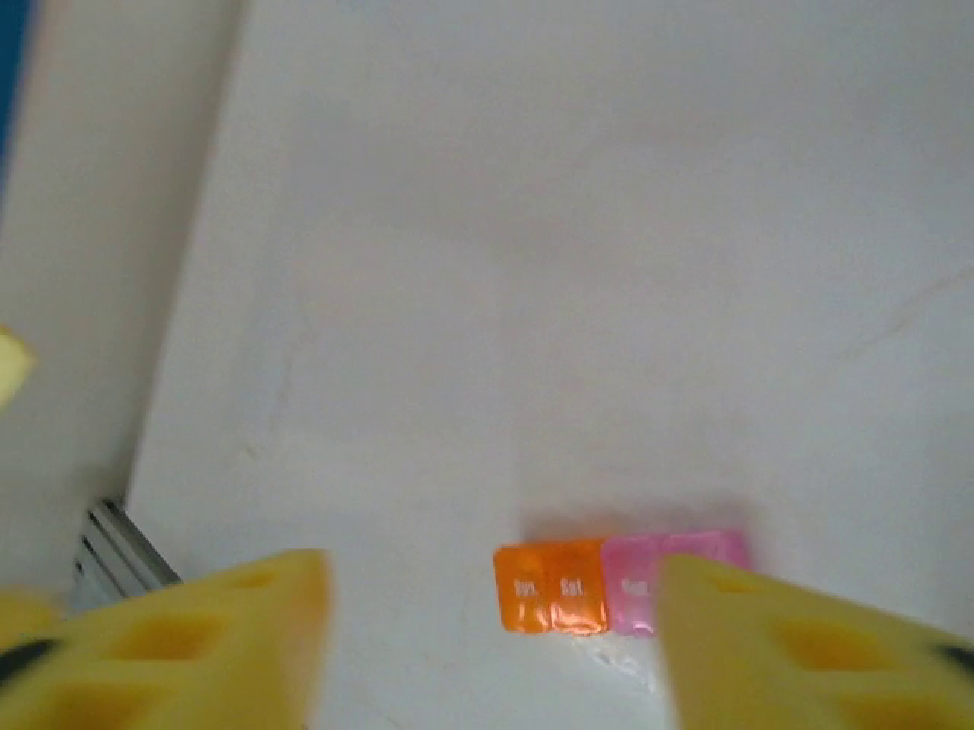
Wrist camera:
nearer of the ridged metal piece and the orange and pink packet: The orange and pink packet
